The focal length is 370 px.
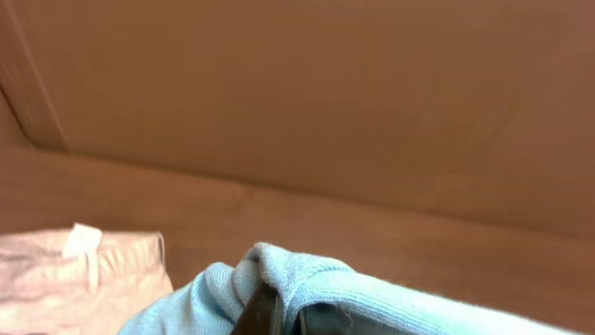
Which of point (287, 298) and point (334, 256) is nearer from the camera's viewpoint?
point (287, 298)

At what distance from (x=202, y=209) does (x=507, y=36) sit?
58.6cm

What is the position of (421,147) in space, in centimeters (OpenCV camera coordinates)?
(22.7, -3.8, 68.1)

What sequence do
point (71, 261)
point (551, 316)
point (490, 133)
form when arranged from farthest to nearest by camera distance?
1. point (551, 316)
2. point (490, 133)
3. point (71, 261)

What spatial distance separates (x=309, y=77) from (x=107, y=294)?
0.42m

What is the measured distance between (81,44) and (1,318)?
40.3cm

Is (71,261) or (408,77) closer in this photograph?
(71,261)

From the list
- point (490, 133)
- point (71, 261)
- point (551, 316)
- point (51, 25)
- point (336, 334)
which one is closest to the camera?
point (336, 334)

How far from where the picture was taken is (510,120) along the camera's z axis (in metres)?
0.62

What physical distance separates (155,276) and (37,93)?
0.43m

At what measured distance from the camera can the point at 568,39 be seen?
51.3cm

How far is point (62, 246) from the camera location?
486 mm

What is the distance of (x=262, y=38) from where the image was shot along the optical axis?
0.54 m

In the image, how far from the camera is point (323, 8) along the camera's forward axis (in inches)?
19.86

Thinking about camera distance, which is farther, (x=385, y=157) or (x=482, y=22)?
(x=385, y=157)

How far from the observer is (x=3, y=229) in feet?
2.02

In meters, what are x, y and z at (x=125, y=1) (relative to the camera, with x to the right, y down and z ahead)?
(-0.248, -0.238, 0.519)

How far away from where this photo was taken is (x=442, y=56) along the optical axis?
0.55 metres

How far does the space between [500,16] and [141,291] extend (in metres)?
0.61

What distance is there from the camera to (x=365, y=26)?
51.9 cm

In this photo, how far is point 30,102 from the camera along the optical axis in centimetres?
67.8

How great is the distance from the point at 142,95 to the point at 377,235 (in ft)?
1.72

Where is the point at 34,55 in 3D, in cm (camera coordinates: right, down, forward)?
(-43.8, -18.7, 59.8)
